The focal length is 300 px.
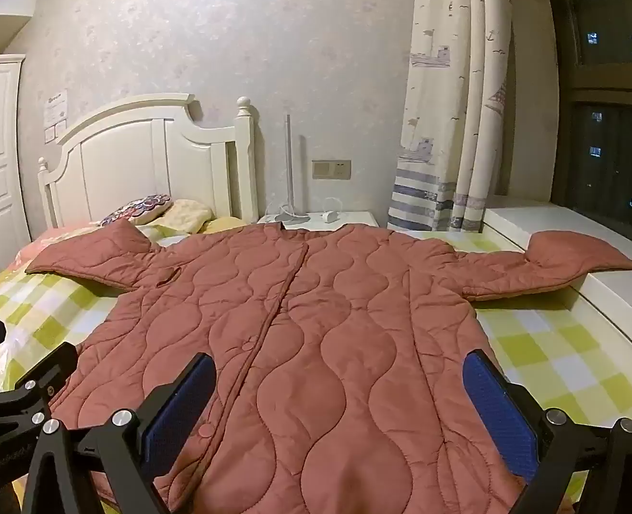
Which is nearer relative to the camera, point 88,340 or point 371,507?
point 371,507

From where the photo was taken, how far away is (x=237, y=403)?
235 mm

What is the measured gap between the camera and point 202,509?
141mm

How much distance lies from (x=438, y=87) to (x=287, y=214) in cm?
76.9

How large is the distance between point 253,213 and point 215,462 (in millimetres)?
1137

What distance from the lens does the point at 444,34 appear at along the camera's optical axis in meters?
0.692

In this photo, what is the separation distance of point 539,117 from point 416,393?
0.929 metres

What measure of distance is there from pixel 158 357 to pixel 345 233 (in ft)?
1.358

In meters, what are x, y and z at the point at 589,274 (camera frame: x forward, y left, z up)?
(0.301, -0.406, -0.019)

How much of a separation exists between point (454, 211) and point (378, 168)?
0.603 meters

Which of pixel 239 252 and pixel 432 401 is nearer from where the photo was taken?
pixel 432 401

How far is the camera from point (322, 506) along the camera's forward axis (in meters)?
0.152

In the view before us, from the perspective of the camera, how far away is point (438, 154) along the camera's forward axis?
2.684 ft

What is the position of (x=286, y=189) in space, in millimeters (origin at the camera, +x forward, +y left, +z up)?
(1243, 128, 289)

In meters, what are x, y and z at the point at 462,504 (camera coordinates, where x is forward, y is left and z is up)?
(0.139, -0.103, -0.180)

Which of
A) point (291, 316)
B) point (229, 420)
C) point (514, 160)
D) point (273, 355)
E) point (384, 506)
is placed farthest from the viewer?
point (514, 160)

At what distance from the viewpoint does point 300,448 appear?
0.197m

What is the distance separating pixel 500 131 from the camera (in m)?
0.526

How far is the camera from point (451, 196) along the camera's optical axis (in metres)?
0.779

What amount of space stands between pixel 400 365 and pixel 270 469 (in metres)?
0.163

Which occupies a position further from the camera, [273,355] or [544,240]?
[544,240]

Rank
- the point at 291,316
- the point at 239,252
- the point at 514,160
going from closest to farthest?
the point at 291,316 < the point at 239,252 < the point at 514,160

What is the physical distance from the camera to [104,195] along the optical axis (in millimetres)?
1198
